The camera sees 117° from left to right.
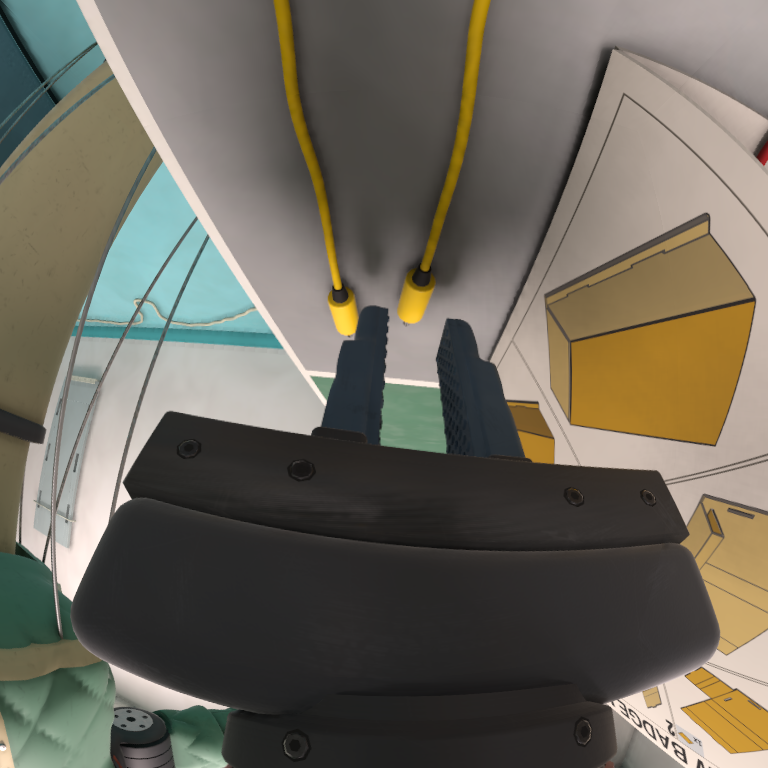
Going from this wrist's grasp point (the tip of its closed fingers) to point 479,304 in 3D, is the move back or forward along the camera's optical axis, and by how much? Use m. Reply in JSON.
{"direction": "forward", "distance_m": 0.025}

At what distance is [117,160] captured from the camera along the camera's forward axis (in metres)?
0.467

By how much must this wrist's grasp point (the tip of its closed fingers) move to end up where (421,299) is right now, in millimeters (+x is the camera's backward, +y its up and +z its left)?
(-6, 16, -4)

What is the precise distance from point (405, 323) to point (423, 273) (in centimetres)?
4.6

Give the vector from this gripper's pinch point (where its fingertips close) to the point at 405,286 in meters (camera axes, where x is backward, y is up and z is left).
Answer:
(-0.004, 0.021, 0.003)

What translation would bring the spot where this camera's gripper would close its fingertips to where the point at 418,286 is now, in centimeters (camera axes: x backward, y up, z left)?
(0.0, 2.0, -0.2)

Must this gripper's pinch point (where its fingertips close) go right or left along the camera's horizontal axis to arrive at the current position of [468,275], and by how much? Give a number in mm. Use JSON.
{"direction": "right", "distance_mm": 25}

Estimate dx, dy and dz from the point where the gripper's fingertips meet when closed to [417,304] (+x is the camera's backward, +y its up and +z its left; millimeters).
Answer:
(-9, 14, -3)

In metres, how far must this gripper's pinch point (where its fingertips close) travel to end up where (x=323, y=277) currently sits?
0.054

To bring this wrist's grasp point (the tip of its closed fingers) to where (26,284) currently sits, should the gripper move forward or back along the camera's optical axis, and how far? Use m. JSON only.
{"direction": "forward", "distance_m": 0.199}

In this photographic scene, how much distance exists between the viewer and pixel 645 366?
94 mm

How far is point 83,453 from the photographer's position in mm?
2041

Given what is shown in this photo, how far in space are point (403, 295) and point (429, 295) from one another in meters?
0.012

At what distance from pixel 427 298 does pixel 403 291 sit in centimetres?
1.1

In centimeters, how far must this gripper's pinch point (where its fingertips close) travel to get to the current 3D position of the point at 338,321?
4.9

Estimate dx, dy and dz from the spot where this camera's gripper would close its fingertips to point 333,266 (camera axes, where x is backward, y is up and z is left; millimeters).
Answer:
(0, 29, 33)

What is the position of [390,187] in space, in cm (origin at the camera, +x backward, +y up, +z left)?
(-11.4, 6.6, -0.2)

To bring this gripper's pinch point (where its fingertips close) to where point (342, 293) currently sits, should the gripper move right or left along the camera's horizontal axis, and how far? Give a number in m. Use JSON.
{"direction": "left", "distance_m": 0.031}

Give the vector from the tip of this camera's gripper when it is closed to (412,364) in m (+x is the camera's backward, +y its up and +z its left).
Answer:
(-0.107, -0.007, -0.008)

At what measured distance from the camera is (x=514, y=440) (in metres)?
0.092
